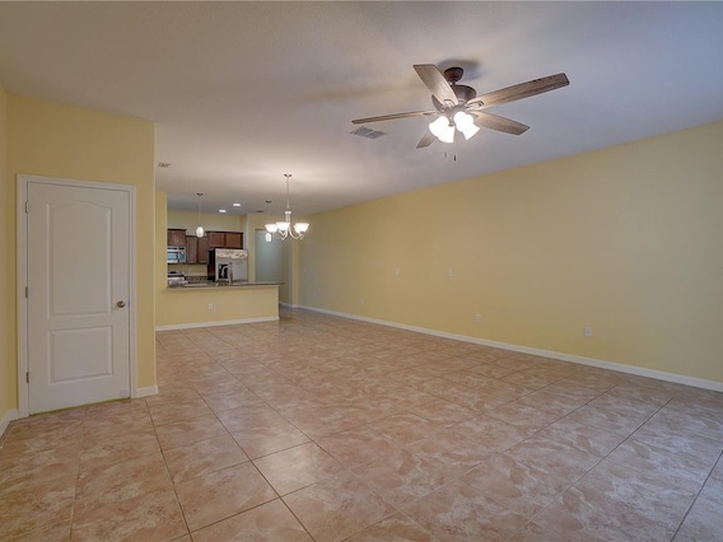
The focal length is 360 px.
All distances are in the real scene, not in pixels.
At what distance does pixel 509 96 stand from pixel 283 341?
492 centimetres

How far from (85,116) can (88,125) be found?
3.0 inches

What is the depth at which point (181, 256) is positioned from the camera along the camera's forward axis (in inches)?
368

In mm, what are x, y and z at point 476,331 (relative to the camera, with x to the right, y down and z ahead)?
(1878, 985, 5871)

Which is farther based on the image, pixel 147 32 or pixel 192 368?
pixel 192 368

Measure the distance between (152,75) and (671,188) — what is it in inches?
203

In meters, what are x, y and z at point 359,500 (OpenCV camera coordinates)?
(-0.01, 1.26, 1.98)

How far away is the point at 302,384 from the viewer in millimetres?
3887

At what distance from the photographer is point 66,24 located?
2133 millimetres

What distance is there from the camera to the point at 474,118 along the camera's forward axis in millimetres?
2615

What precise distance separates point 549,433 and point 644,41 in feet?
9.16

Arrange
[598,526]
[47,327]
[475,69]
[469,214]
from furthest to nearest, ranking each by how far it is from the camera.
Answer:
[469,214], [47,327], [475,69], [598,526]

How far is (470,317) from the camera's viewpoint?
5.98 meters

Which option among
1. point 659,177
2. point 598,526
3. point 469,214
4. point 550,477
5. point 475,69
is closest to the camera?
point 598,526

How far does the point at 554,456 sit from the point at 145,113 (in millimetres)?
4391

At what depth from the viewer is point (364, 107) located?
323 centimetres

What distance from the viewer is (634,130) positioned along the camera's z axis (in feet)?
12.6

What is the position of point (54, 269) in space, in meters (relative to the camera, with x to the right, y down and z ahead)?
(-2.68, -0.02, 3.14)

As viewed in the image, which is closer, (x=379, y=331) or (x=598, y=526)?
(x=598, y=526)

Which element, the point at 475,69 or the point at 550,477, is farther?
the point at 475,69

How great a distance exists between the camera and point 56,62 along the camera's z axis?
2523mm

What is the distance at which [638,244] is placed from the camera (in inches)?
164

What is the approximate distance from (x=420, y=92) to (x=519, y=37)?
862 millimetres
